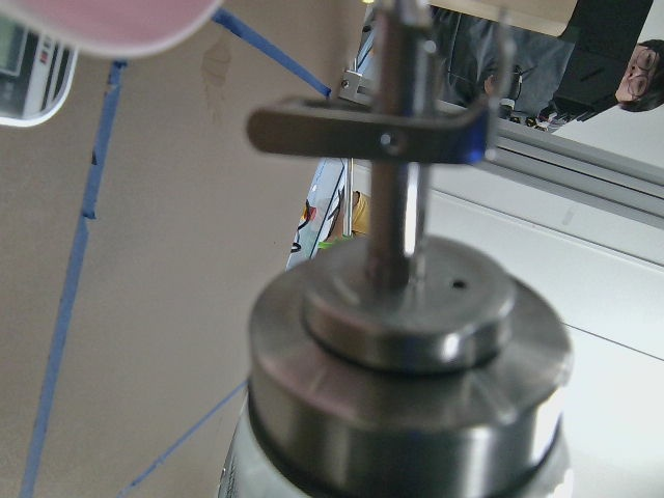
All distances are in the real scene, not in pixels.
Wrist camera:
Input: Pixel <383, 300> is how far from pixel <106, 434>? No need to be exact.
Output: Approximately 32cm.
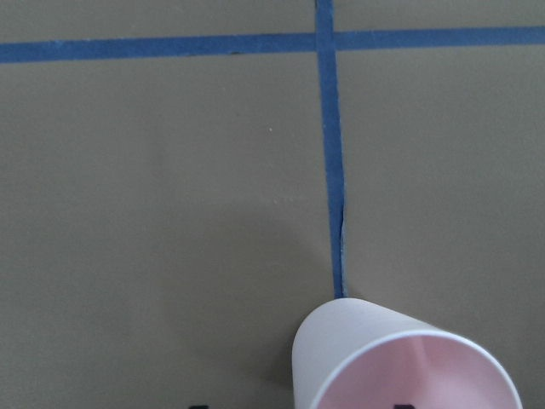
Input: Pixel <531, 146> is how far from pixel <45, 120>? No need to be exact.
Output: Approximately 26cm.
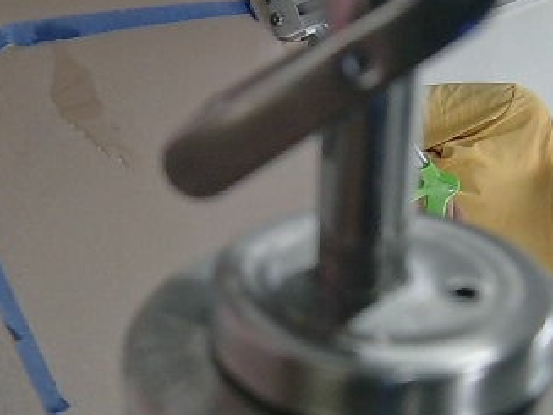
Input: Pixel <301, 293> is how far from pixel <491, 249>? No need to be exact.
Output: Approximately 4cm.
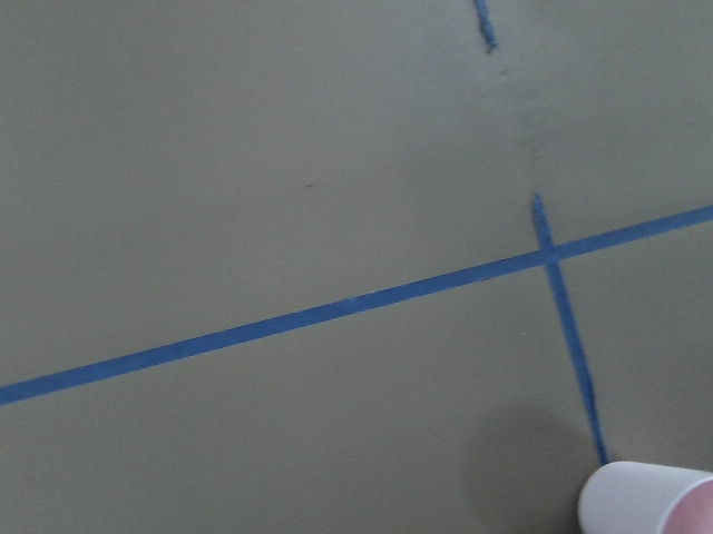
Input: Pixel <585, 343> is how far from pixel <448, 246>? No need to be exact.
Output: Approximately 11cm.
